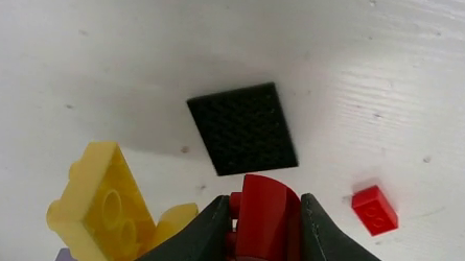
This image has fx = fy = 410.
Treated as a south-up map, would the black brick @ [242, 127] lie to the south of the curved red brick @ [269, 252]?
Yes.

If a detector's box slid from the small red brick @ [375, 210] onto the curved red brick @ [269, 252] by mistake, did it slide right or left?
Left.

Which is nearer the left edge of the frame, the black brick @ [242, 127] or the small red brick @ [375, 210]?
The black brick.

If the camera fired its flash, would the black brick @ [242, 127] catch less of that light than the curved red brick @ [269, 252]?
Yes.

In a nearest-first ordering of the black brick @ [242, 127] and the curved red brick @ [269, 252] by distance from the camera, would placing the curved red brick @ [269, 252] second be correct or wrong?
Wrong.

